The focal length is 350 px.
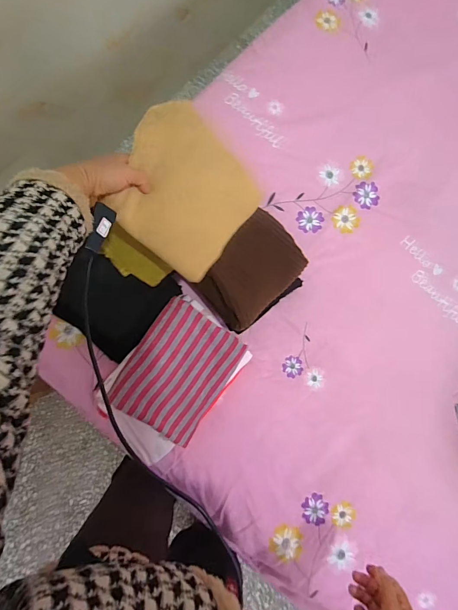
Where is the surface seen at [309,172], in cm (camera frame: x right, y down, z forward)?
(19.1, -31.7, 78.9)

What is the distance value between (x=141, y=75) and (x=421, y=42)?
80.4cm

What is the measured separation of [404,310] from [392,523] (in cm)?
44.8

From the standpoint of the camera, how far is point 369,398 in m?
0.782

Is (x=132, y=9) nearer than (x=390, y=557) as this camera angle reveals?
No

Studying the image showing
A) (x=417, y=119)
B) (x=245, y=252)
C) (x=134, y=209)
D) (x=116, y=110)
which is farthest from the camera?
(x=116, y=110)

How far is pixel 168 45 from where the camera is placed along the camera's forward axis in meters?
1.054

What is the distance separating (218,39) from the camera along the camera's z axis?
48.69 inches

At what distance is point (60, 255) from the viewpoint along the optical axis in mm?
345

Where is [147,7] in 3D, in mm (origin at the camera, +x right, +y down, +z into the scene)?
(-217, -801, 867)

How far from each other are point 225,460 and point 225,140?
67.4 centimetres

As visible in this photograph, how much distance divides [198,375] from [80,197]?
365 mm

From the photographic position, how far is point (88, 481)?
1162mm

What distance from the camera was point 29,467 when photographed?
1146mm

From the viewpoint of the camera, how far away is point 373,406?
0.780 metres

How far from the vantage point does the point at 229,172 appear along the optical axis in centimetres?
50.4

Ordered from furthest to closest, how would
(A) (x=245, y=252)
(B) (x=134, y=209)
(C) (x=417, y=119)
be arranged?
(C) (x=417, y=119)
(A) (x=245, y=252)
(B) (x=134, y=209)

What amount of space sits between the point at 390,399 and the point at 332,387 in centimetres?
13.8

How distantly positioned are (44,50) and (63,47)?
0.151ft

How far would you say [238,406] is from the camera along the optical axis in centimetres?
72.9

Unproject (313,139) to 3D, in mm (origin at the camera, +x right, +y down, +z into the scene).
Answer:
(201, -395, 784)

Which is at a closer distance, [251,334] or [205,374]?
[205,374]

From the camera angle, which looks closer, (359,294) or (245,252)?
(245,252)
